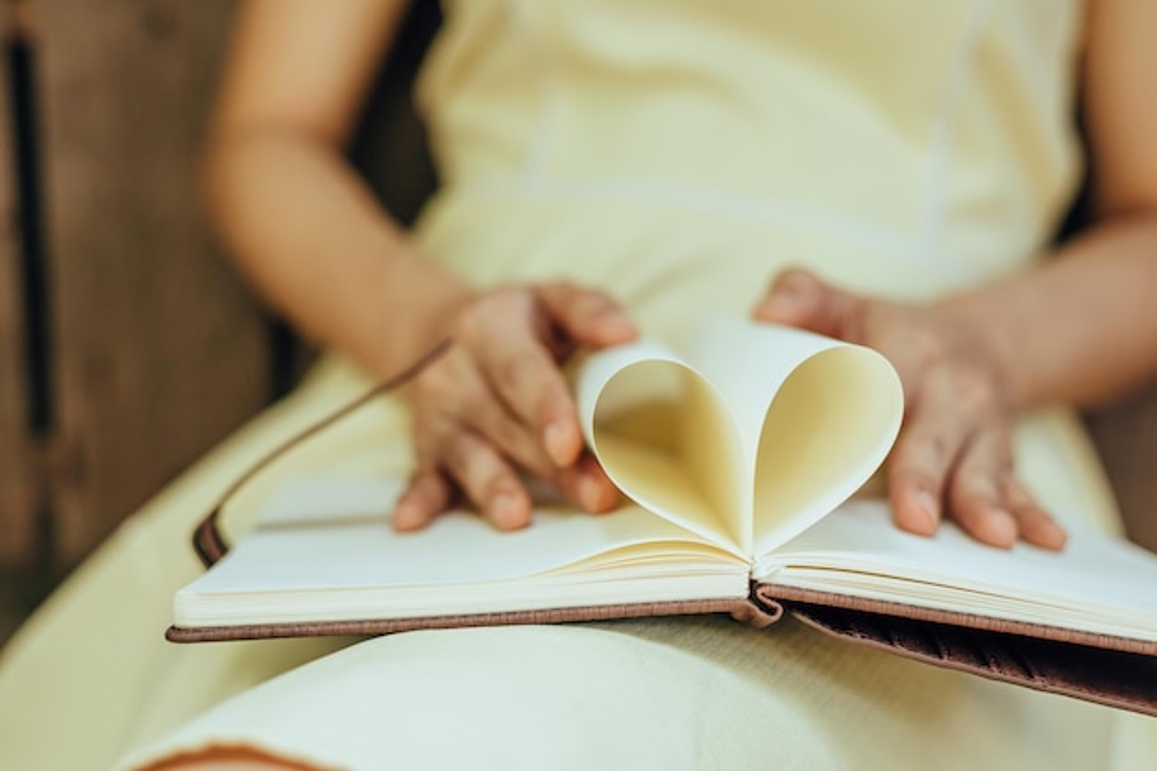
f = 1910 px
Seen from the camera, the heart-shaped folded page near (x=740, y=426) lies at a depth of forty-four centimetres.
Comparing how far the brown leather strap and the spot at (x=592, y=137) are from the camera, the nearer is the brown leather strap.
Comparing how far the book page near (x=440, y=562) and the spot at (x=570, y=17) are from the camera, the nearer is the book page near (x=440, y=562).
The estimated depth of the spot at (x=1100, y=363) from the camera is sixty-three centimetres.
